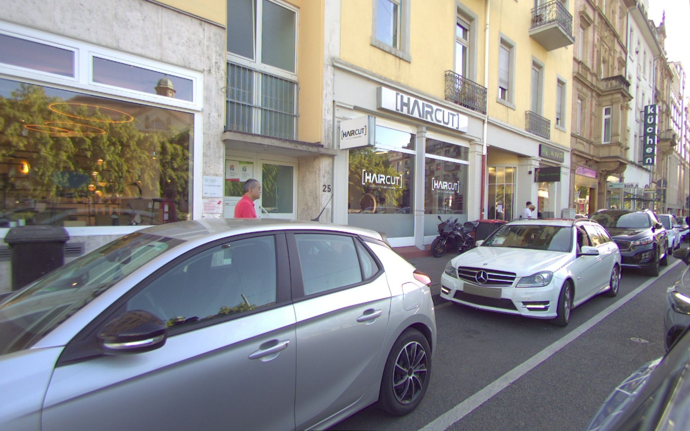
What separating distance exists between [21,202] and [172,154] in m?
4.99

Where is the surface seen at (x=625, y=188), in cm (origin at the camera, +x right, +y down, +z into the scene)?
(2053, -160, 2564)

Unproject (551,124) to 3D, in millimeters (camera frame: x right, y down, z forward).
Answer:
(9362, -3724, 15808)

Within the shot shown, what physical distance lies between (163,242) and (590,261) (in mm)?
6050

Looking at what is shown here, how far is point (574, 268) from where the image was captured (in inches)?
195

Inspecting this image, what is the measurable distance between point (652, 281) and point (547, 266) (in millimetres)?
5390

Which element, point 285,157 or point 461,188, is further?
point 461,188

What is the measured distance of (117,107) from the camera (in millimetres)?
6020

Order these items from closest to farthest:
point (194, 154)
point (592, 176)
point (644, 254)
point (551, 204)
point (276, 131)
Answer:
point (194, 154)
point (276, 131)
point (644, 254)
point (551, 204)
point (592, 176)

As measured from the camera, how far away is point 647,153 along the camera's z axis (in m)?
29.1

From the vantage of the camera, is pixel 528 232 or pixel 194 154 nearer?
pixel 194 154

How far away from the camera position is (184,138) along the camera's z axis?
692 centimetres

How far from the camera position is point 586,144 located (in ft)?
64.3

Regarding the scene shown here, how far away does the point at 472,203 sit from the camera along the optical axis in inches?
478

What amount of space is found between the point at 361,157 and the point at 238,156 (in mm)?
8884

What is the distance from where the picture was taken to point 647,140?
30.9 m

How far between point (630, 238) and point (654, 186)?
98.1 ft

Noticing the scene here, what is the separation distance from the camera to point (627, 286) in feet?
24.2

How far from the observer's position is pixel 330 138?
7799mm

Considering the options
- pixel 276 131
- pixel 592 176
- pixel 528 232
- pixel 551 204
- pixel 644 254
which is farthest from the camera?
pixel 592 176

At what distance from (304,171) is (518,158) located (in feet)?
36.9

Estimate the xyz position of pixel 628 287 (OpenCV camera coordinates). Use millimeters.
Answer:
(5868, 1497, 7276)

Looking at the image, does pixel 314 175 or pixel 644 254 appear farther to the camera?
pixel 644 254
